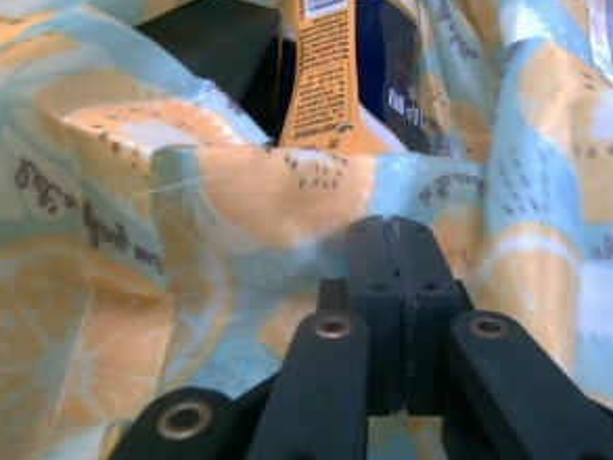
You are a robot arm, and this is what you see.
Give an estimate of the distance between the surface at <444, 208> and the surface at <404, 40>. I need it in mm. 86
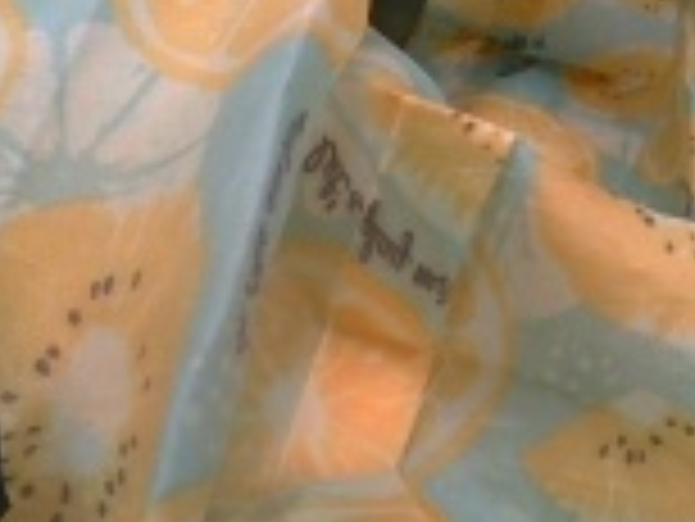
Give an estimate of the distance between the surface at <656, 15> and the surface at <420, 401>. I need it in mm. 159
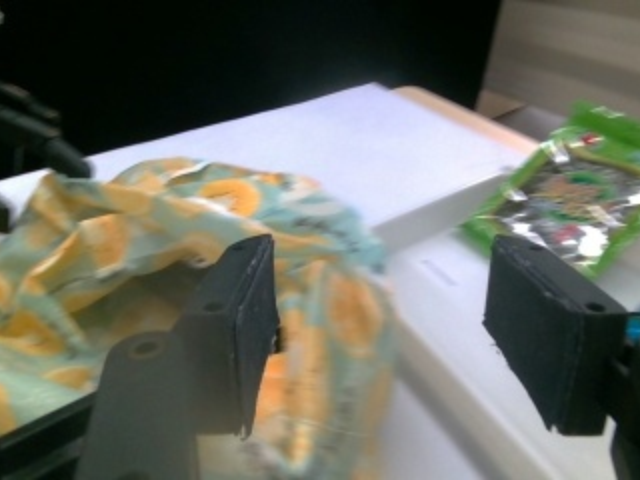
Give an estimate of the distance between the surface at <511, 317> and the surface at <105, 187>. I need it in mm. 277
